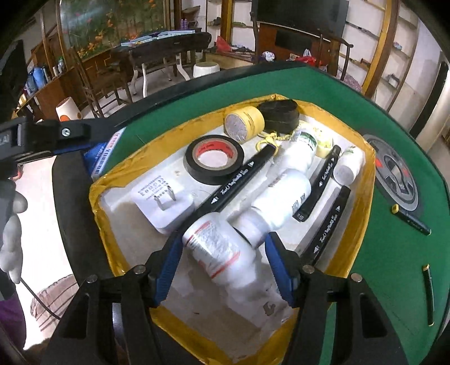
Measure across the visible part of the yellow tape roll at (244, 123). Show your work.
Actual size ≈ 4.2 cm
Opposite edges: (235, 109), (252, 139)
Apparent size = √((252 - 235)² + (139 - 109)²) = 34 px
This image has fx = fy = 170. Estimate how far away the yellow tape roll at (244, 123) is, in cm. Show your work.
Depth = focal length · actual size / apparent size = 170 · 4.2 / 34 = 21.0 cm
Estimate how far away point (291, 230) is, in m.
0.15
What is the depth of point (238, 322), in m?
0.11
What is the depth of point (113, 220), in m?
0.15
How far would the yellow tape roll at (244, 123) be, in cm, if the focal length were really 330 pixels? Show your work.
Depth = focal length · actual size / apparent size = 330 · 4.2 / 34 = 40.8 cm
